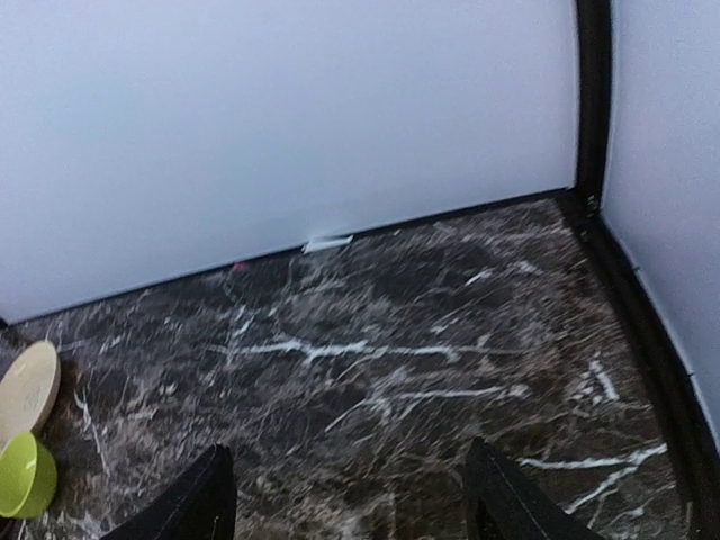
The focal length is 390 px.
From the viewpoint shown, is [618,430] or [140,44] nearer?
[618,430]

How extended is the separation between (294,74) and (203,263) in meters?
0.303

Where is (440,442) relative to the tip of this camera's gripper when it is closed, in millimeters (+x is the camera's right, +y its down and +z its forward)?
(68, 77, 172)

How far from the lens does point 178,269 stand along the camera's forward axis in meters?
0.538

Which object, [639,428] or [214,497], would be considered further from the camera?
[639,428]

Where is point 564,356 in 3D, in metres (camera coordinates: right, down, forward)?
(0.175, 0.070, 0.277)

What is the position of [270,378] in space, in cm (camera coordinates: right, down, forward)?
(-7.5, 10.3, 35.4)

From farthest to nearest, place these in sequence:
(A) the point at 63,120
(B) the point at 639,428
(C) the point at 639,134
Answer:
(A) the point at 63,120 → (C) the point at 639,134 → (B) the point at 639,428

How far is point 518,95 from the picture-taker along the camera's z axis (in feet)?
1.151

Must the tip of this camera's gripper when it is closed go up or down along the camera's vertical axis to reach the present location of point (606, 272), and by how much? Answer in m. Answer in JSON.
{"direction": "up", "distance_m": 0.050}

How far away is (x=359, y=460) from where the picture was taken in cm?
27.5

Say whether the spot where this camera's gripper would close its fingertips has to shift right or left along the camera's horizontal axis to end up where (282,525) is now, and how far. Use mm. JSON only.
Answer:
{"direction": "left", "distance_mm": 52}

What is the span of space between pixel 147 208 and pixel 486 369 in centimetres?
44.2

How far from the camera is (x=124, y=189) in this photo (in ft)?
1.430

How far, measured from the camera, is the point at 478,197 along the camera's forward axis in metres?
0.446

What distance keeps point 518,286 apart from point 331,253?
0.697 ft

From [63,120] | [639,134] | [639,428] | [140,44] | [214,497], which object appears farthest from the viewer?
[63,120]

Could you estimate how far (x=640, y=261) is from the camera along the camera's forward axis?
0.333 meters

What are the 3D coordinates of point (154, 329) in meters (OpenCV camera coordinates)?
(-0.254, 0.076, 0.455)

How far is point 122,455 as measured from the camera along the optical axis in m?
0.335

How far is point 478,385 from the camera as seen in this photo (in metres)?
0.287

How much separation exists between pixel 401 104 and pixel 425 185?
4.15 inches

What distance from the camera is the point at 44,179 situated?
0.415 meters

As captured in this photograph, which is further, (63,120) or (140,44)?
(63,120)

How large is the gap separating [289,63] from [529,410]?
372 millimetres

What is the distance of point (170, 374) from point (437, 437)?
29.7 centimetres

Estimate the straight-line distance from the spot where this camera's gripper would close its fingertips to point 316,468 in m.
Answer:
0.216
